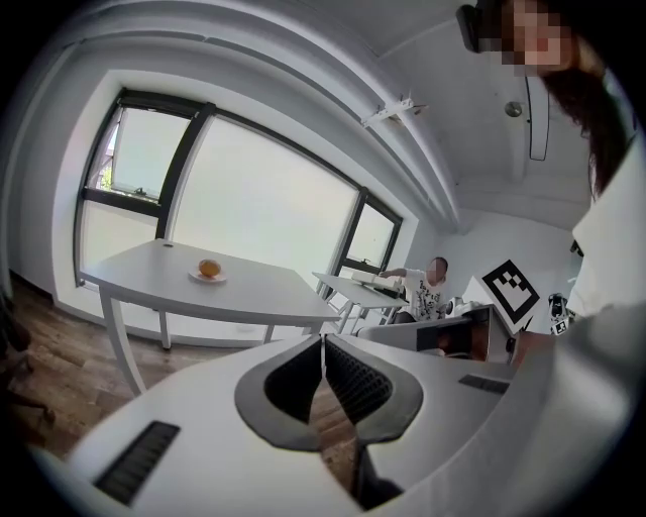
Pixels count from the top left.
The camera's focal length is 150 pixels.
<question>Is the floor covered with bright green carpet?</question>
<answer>No, the floor has a brown wood look.</answer>
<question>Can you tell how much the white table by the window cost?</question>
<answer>No, I can't tell its price from the photo.</answer>
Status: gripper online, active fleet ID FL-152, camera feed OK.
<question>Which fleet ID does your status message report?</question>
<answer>FL-152</answer>
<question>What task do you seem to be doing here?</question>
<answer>Picking up an item from a table</answer>
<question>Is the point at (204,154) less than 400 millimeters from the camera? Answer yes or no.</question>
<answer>No</answer>
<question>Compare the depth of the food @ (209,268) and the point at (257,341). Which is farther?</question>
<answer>The point at (257,341), I'd say.</answer>
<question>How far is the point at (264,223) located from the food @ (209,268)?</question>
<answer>Somewhere around 843 millimeters.</answer>
